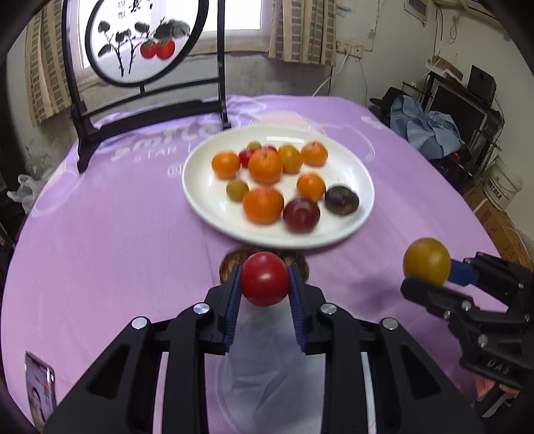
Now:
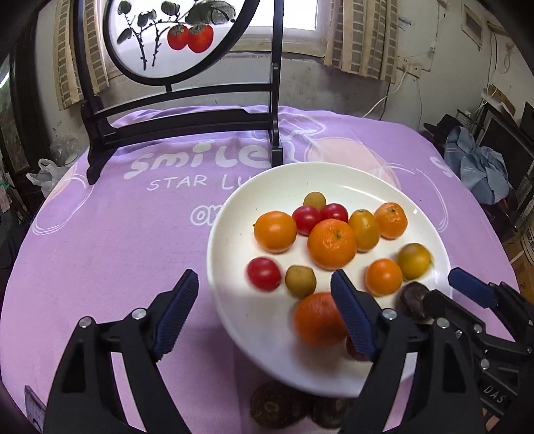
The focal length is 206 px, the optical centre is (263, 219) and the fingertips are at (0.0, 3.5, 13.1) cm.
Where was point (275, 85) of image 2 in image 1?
[222, 78]
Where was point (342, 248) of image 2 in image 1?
[269, 164]
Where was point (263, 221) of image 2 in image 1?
[217, 157]
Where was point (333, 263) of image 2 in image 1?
[264, 175]
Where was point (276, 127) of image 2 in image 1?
[225, 108]
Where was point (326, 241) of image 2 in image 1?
[258, 161]
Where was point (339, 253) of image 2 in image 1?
[268, 167]
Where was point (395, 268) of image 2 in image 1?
[317, 178]
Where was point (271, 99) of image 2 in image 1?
[219, 88]
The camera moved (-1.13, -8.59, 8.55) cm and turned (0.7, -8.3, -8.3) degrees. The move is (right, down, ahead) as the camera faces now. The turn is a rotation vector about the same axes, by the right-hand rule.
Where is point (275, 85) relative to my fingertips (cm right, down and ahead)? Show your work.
In image 1: (222, 78)
Lens distortion: too large to triangulate
Estimated depth: about 25.6 cm
Right of the camera: about 1.7 cm
Down from the camera: about -19.8 cm
Offset = (right, down, depth) - fingertips = (1.7, -19.8, 25.6) - (0.0, 3.5, 13.1) = (1.7, -23.3, 12.5) cm
Between the fingers? no
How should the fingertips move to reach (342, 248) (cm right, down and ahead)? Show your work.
In image 1: (269, 164)
Lens distortion: small
Without the rotation = (269, 164) rotated by (-0.7, 8.3, 8.3) degrees = (307, 169)
Shift in y = 169 - 248 = -79 px
Pixels from centre = 169 - 219 = -50 px
Depth = (focal length * move down - pixels from centre * move ahead) / shift = (206 * (-8.59) - (-50) * 8.55) / (-79) = (-1769.54 - (-427.5)) / (-79) = -1342.04 / (-79) = 17.0 cm
Right of the camera: about 6.9 cm
Down from the camera: about 2.5 cm
Offset = (right, down, depth) - fingertips = (6.9, 2.5, 17.0) - (0.0, 3.5, 13.1) = (6.9, -1.0, 3.9) cm
Between the fingers? no
